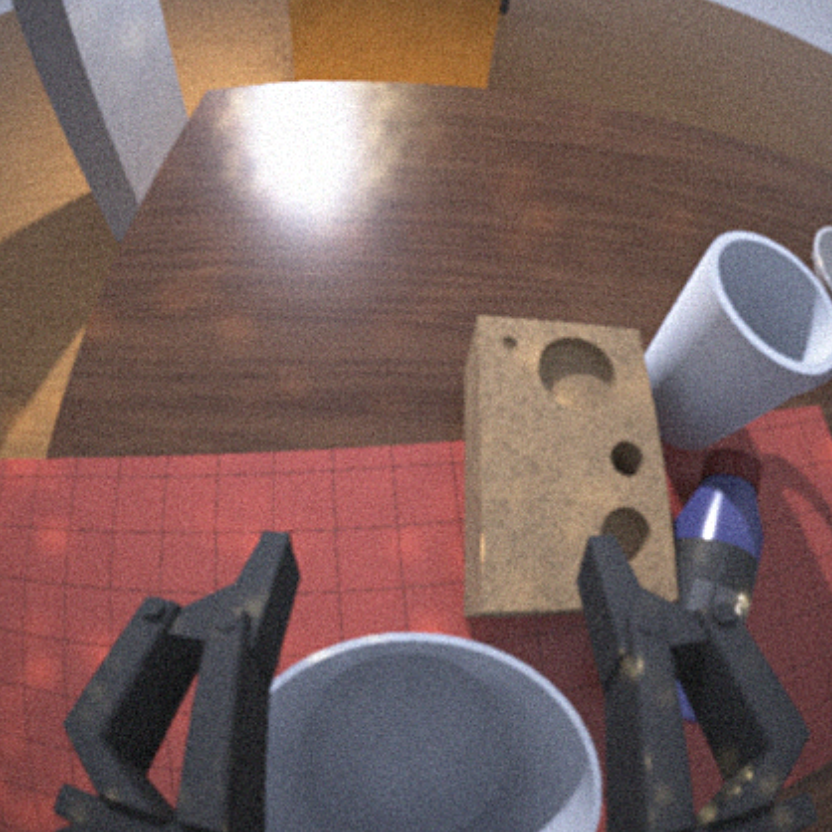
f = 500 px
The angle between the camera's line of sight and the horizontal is 65 degrees.
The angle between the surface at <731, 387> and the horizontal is 87 degrees.
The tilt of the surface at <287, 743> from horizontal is 82 degrees.
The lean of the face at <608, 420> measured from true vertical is 90 degrees.
